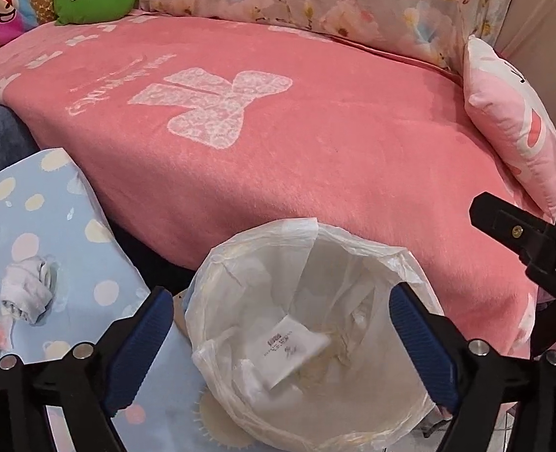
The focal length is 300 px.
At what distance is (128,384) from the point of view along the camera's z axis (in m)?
0.079

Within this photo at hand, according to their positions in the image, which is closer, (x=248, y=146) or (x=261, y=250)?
(x=261, y=250)

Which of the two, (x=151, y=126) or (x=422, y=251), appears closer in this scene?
(x=422, y=251)

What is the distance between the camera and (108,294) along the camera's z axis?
0.888 ft

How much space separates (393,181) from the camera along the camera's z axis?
1.265ft

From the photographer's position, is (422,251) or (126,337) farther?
(422,251)

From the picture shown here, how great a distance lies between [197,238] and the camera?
43.7 cm

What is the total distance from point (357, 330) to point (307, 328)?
8.6 cm

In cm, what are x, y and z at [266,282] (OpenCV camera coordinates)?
(-1.5, 7.4, 38.7)

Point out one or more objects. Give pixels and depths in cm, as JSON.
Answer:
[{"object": "pink pillow", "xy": [513, 128], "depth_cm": 42.8}, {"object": "white plastic bag", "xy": [382, 256], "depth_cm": 31.9}, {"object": "white hotel kit packet", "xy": [292, 348], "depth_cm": 42.8}, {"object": "white rag", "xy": [28, 288], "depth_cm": 21.5}, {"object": "pink blanket", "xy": [303, 139], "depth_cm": 42.0}]

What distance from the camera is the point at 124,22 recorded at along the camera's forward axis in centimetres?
74.5

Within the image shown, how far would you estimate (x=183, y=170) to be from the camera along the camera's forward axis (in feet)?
1.208

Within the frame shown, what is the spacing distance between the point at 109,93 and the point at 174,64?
17.0 centimetres

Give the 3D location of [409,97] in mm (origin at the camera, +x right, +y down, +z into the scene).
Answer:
(286, -274, 568)

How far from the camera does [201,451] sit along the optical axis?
19.4 centimetres

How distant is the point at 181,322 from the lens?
11.44 inches

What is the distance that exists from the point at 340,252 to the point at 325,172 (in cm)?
10.7

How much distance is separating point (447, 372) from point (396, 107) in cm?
55.8
